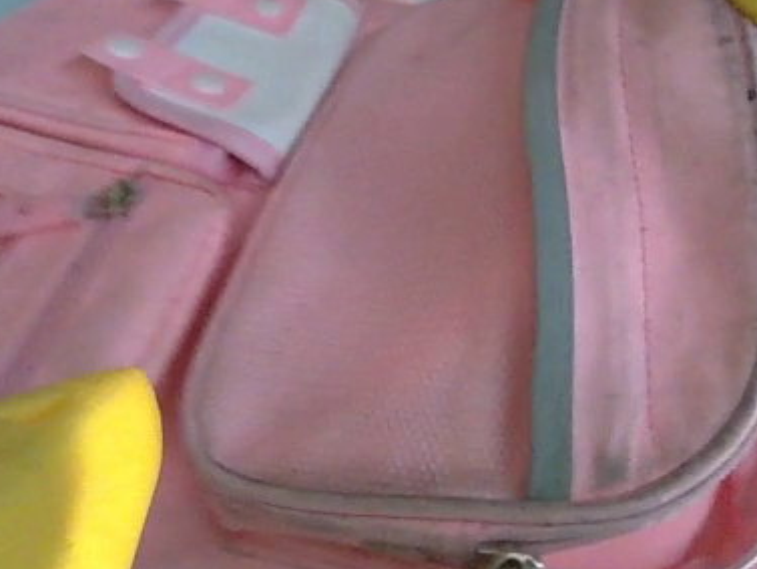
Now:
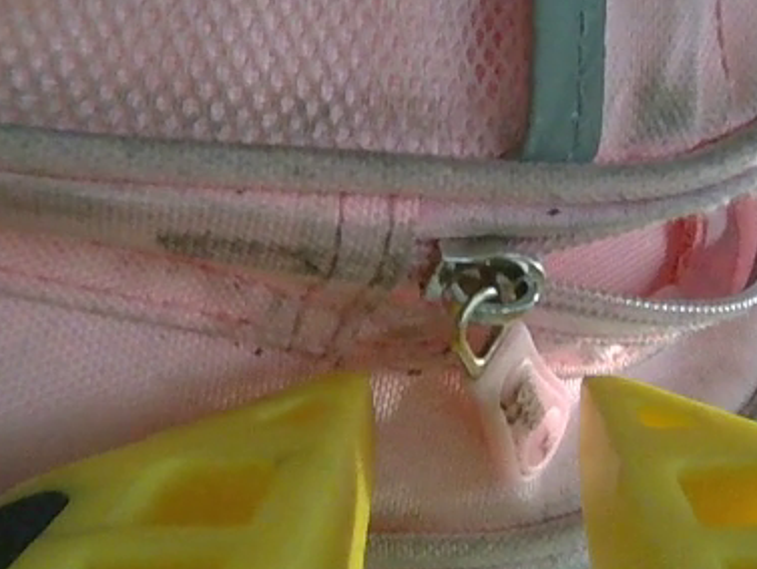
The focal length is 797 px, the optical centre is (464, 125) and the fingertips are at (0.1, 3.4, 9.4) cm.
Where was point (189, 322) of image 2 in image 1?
out of view
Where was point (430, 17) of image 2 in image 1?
[483, 427]
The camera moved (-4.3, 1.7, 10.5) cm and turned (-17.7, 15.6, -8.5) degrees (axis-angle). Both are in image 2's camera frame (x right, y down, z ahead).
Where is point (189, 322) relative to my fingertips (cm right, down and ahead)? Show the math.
In image 1: out of view, so can't triangulate
Depth by eye ≈ 8.8 cm
Right of the camera = (x - centre x) * depth / focal length = (189 - 464) * 8.8 / 797 = -3.0 cm
Down from the camera = (y - centre y) * depth / focal length = (322 - 125) * 8.8 / 797 = 2.2 cm
Offset = (right, down, depth) - fingertips = (-3.0, 2.2, 8.8) - (0.1, 3.4, 9.4) = (-3.1, -1.2, -0.6) cm
Between the fingers? maybe
